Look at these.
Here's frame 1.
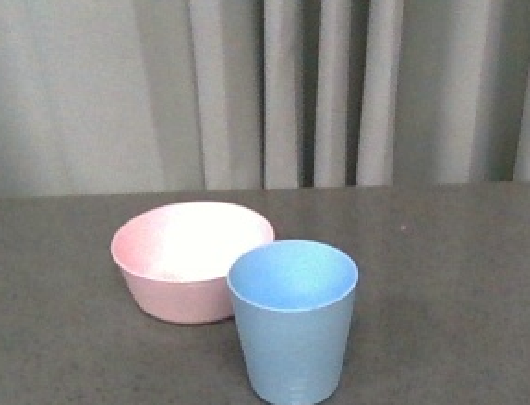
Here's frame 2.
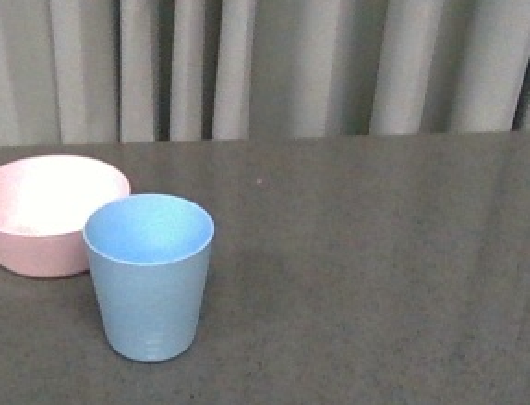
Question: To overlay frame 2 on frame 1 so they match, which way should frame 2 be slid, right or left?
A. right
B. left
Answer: A

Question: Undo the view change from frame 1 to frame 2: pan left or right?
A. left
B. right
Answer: A

